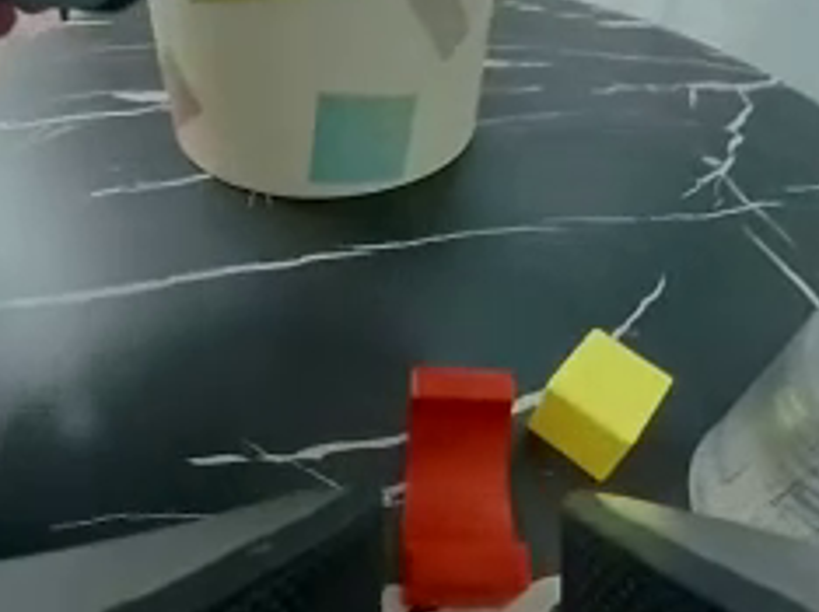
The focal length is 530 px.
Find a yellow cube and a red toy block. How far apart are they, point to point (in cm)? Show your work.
Yellow cube: at (603, 400), depth ≈ 15.4 cm
Red toy block: at (460, 487), depth ≈ 14.2 cm
Difference in the image plane ≈ 4.8 cm
Depth difference = 15.4 - 14.2 = 1.2 cm
Straight-line distance = √(difference in the image plane² + depth difference²) = √(4.8² + 1.2²) = 4.9 cm
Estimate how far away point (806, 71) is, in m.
1.086
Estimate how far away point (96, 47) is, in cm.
34.2
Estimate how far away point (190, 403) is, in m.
0.161
